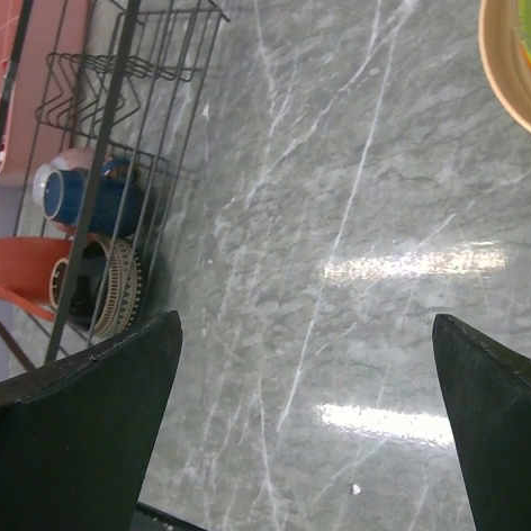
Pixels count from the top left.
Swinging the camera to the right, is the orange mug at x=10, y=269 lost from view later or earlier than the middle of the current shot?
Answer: earlier
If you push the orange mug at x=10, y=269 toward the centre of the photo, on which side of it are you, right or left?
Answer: left
